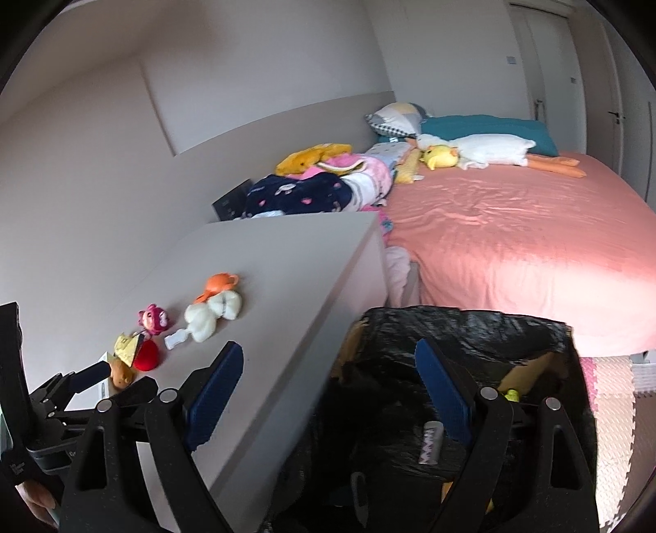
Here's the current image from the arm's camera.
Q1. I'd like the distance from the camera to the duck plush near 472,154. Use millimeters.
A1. Around 1134 mm

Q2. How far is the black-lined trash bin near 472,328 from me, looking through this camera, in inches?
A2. Around 11.8 in

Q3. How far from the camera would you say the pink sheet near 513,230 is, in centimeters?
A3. Around 68.7 cm

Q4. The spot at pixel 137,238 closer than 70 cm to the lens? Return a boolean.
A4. True

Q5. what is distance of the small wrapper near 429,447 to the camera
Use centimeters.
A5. Around 32.1 cm

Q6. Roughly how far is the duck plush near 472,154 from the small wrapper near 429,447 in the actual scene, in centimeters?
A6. Around 141.7 cm

